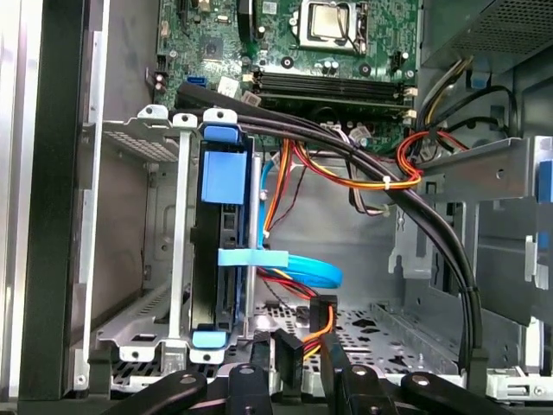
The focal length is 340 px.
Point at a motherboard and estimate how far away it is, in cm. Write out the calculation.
Position in the image: (321, 60)
Edge pixels: (156, 69), (416, 77)
Apparent span = sqrt((416 - 156)^2 + (77 - 69)^2) = 260 px
Physical span: about 24.3 cm
Distance from the camera = focal length * physical span / apparent span = 340 * 24.3 / 260 = 31.8 cm
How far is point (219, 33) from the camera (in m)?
0.314
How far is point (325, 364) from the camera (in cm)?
13.4
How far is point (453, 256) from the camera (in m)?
0.214
